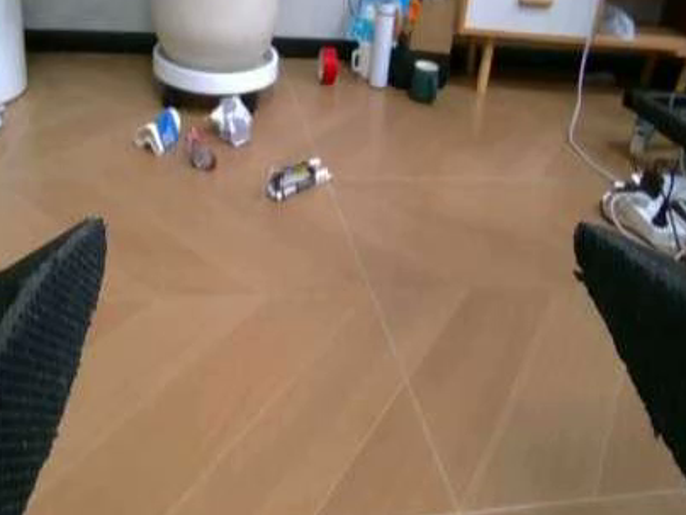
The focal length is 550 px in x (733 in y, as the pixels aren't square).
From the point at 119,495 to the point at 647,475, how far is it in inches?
28.41

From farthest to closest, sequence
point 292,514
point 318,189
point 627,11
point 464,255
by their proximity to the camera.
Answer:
point 627,11 → point 318,189 → point 464,255 → point 292,514

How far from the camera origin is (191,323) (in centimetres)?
89.8

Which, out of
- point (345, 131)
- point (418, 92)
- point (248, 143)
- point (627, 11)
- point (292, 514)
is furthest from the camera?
point (627, 11)

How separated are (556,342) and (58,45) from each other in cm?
172.9

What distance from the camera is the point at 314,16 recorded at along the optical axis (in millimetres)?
1999

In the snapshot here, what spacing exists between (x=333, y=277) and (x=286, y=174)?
29.1 cm

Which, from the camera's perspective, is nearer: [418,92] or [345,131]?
[345,131]

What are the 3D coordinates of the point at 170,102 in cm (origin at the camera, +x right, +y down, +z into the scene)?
(-52.0, -35.0, 157.2)

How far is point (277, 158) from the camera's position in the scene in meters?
1.387

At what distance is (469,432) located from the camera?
2.709ft

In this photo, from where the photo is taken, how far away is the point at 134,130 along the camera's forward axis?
1.418m

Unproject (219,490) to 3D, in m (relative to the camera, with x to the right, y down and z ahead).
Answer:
(-0.158, 0.221, 0.687)

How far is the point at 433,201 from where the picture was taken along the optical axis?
1.333 m

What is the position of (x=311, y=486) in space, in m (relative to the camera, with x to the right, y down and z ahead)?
(-0.043, 0.221, 0.713)

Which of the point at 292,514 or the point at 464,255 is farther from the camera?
the point at 464,255

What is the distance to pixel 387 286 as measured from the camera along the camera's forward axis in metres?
1.054

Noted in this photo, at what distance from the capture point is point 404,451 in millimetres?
781

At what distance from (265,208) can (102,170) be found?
0.403 metres

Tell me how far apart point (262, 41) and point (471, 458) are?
1090mm

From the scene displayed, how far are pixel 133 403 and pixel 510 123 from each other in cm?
140.1

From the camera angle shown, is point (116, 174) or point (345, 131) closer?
point (116, 174)

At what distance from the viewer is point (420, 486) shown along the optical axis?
743mm
